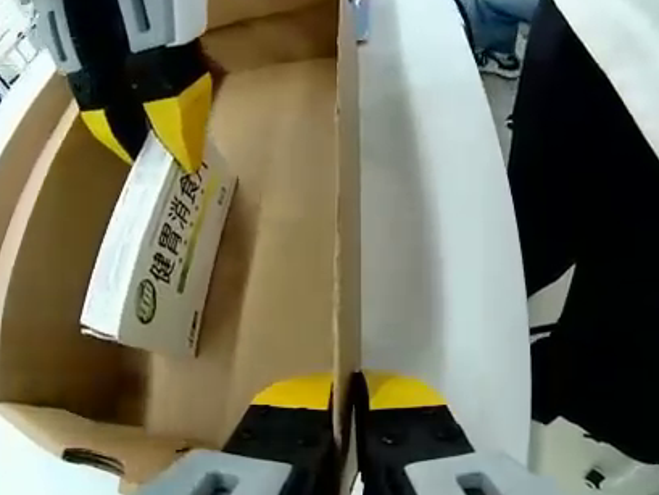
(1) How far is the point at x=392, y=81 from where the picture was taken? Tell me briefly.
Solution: The range from the camera to the point at x=392, y=81 is 9.1 inches.
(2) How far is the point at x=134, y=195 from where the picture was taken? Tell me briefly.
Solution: The range from the camera to the point at x=134, y=195 is 5.6 inches.
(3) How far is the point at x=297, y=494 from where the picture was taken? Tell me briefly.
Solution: The range from the camera to the point at x=297, y=494 is 2.2 inches.
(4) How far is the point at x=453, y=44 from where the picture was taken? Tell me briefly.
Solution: The range from the camera to the point at x=453, y=44 is 9.4 inches.
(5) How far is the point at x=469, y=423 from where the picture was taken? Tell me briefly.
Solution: The range from the camera to the point at x=469, y=423 is 5.4 inches.
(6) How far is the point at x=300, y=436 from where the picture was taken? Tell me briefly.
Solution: The range from the camera to the point at x=300, y=436 is 2.9 inches.
